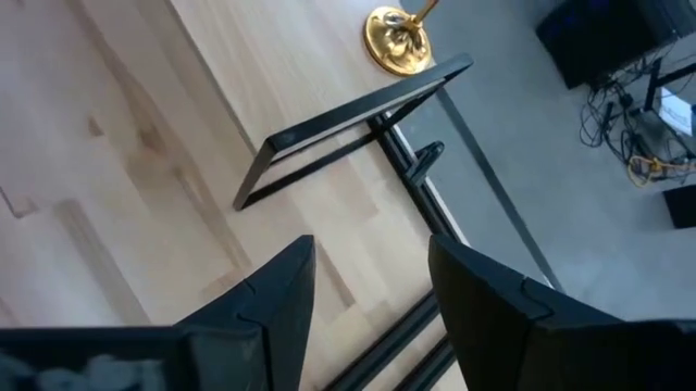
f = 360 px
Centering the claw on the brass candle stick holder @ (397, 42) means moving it 0.033 m right and 0.070 m up.
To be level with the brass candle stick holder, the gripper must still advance 0.231 m.
